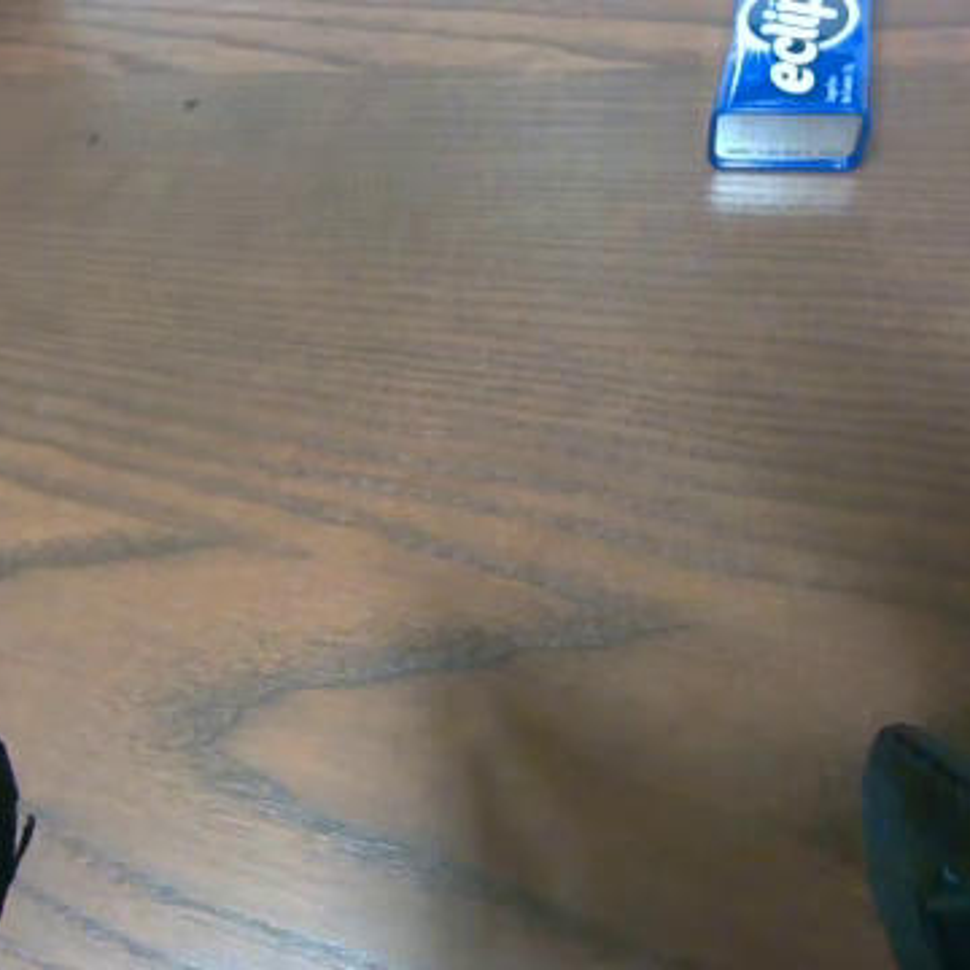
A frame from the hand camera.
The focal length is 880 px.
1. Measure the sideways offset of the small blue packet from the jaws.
Right by 3.7 inches
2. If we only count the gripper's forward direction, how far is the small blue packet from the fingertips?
6.9 inches
